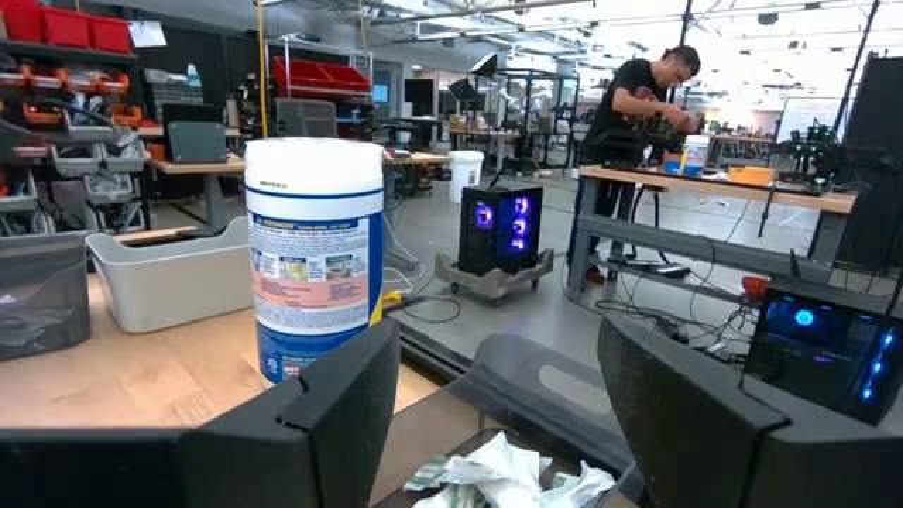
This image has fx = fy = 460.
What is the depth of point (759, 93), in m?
4.544
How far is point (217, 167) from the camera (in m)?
2.539
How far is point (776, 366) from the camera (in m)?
1.753
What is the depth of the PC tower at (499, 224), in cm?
245.7
